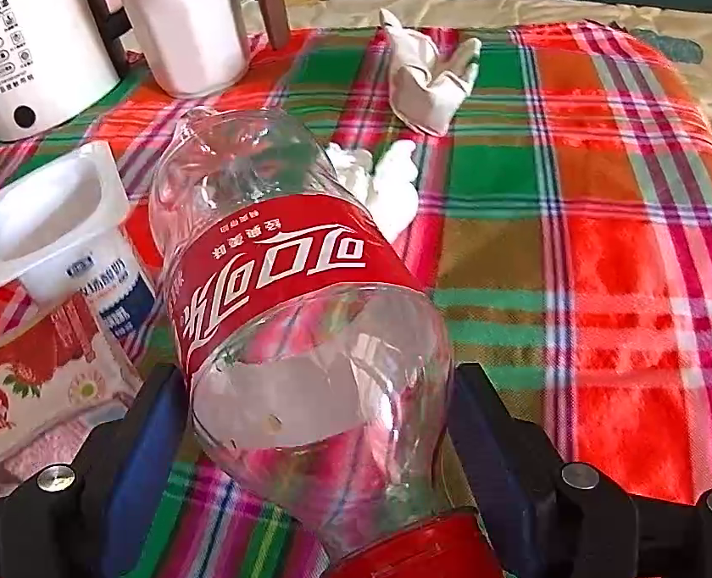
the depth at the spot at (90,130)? 330 millimeters.
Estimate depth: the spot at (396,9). 608 millimeters from the camera.
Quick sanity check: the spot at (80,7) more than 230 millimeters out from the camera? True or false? True.
